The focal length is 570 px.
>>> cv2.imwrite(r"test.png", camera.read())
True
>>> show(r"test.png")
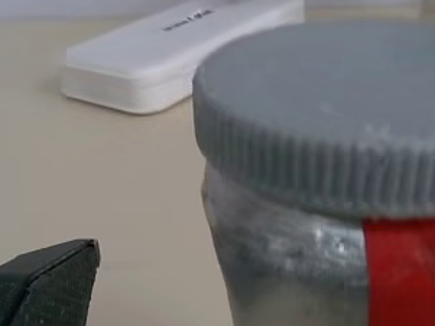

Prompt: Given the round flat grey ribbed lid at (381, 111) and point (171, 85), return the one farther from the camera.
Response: Probably point (171, 85).

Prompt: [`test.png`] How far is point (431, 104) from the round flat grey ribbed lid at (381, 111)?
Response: About 0.2 inches apart.

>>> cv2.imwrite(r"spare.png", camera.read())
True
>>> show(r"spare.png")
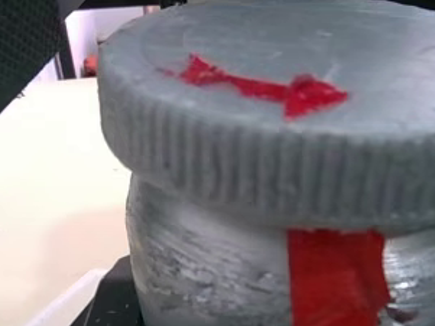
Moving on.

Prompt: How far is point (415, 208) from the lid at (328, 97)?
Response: Best guess: 0.5 inches.

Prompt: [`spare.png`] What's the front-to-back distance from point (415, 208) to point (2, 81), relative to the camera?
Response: Point (2, 81) is farther by 1.2 inches.

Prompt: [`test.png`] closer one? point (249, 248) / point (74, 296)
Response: Point (249, 248), I think.

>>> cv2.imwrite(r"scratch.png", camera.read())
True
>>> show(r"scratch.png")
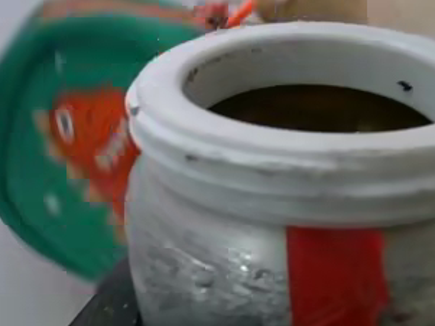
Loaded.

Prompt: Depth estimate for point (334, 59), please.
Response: It's roughly 2.9 inches from the lens.

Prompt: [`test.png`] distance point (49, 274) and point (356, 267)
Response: approx 1.6 inches

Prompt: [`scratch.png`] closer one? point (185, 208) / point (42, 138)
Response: Point (185, 208) is nearer the lens.

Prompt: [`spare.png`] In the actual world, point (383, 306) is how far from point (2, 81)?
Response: Around 2.3 inches.

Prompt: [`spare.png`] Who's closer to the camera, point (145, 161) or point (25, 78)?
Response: Point (145, 161).

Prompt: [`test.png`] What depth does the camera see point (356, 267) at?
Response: That's 2.3 inches.

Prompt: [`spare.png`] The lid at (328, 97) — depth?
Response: 2.2 inches, roughly.

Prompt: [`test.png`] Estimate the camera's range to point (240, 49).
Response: Its depth is about 3.1 inches.

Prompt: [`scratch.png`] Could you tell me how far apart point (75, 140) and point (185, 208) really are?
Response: 14.6 inches or so.

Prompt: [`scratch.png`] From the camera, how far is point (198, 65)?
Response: The depth is 2.7 inches.

